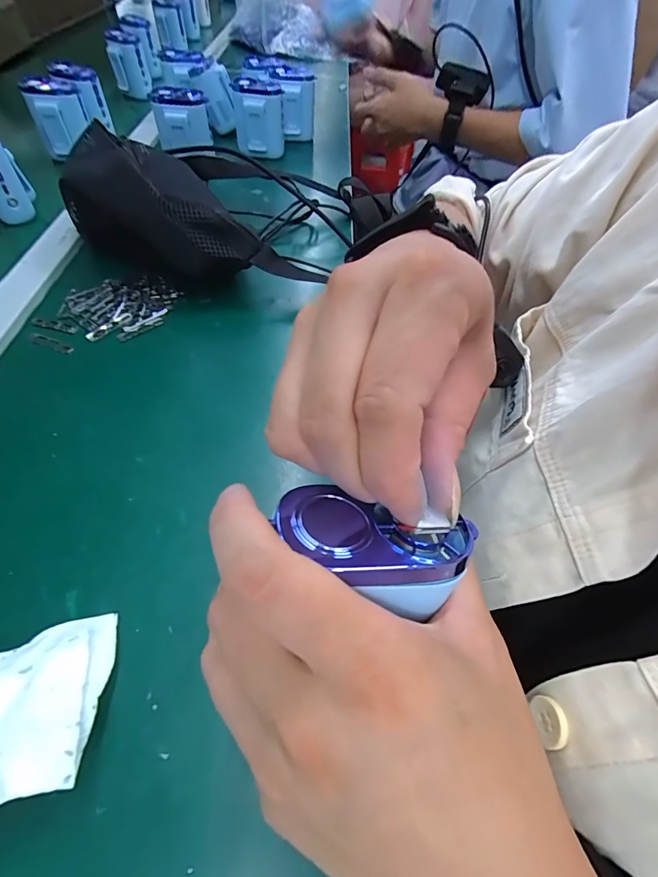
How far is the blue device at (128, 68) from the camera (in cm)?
73.1
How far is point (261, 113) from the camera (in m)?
0.544
